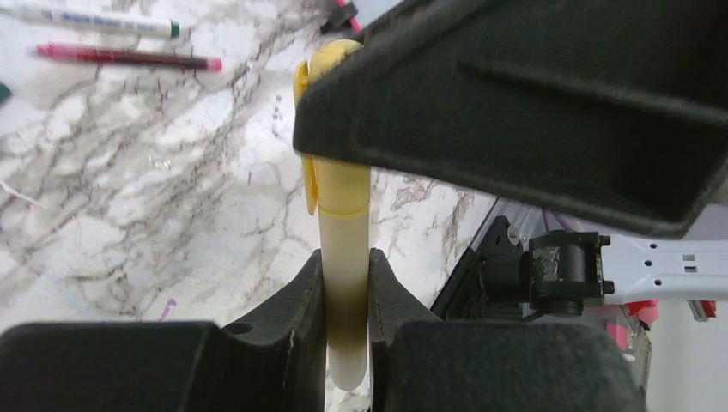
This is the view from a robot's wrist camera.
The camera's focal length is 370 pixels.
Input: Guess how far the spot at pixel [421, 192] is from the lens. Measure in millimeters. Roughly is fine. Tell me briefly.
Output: Somewhere near 444 millimetres.
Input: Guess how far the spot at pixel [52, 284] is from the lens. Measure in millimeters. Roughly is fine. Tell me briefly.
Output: Somewhere near 220 millimetres.
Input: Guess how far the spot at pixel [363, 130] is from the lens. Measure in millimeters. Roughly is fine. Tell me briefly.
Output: Somewhere near 73 millimetres.
